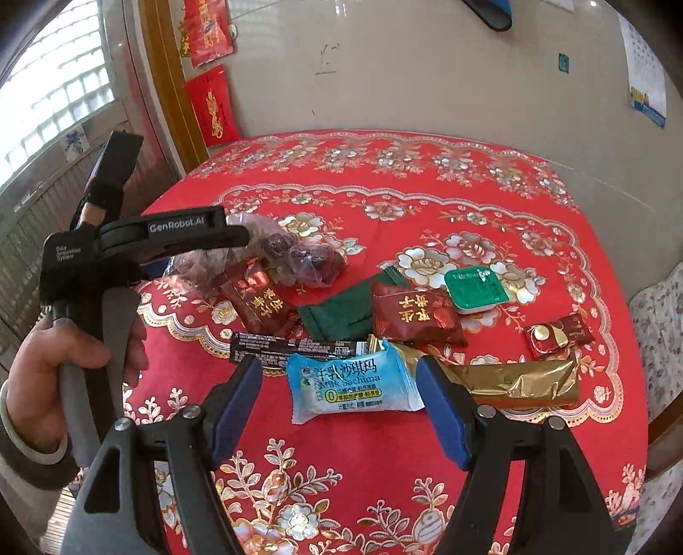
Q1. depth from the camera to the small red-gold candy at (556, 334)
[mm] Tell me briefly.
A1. Depth: 162 mm.

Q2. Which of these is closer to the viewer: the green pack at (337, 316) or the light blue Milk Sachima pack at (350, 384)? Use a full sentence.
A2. It looks like the light blue Milk Sachima pack is nearer.

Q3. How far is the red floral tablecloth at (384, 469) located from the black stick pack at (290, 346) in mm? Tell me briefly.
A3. 110 mm or so.

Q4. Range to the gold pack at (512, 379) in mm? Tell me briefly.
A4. Approximately 137 mm.

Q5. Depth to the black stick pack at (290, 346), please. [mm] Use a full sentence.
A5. The camera is 187 mm from the black stick pack at (290, 346).

